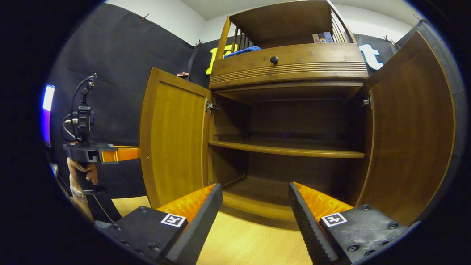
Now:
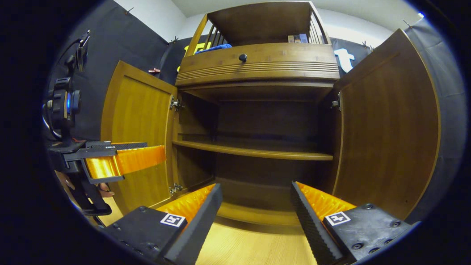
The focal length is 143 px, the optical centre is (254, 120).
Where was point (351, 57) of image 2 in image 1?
[376, 53]
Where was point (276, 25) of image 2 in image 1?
[299, 25]
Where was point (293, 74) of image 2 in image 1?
[324, 75]
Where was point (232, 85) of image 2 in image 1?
[266, 87]
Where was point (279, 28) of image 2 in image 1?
[303, 28]
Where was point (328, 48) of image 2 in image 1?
[354, 46]
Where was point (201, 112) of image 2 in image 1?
[235, 113]
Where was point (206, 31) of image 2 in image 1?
[231, 33]
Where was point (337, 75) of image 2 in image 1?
[366, 74]
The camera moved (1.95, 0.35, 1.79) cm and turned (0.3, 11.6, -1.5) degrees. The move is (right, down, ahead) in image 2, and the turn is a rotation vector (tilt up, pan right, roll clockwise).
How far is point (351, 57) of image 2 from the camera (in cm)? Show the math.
In image 1: (376, 53)
Lens distortion: too large to triangulate
Estimated depth: about 83.6 cm
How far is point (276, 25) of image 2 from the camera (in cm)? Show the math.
In image 1: (299, 25)
Lens distortion: too large to triangulate
Estimated depth: about 66.6 cm
